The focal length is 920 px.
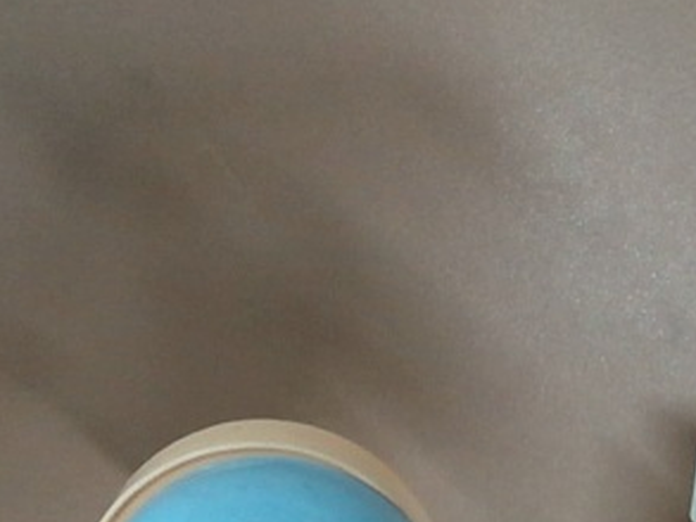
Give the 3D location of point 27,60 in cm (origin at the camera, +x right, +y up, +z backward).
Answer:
(-7.9, 4.9, -22.5)

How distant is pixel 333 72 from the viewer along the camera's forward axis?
8.67 inches

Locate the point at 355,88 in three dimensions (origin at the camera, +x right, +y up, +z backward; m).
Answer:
(0.002, 0.041, -0.220)

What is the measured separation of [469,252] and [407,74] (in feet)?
0.148

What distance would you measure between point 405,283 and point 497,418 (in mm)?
41

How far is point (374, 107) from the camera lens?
22.1 cm

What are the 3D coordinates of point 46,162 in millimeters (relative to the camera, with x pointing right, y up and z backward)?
(-75, 25, -228)

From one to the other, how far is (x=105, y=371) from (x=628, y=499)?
0.136 m

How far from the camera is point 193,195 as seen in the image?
8.93 inches

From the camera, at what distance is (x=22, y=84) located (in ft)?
0.742

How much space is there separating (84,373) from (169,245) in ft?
0.135

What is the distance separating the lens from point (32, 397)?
23.8 centimetres

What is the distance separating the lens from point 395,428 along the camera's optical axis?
0.758ft

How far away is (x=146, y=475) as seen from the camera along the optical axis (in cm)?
15.0

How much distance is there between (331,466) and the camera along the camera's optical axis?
0.471ft

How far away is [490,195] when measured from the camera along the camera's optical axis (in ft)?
0.727

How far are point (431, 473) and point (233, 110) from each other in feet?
0.338

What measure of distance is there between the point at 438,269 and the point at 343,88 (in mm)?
49
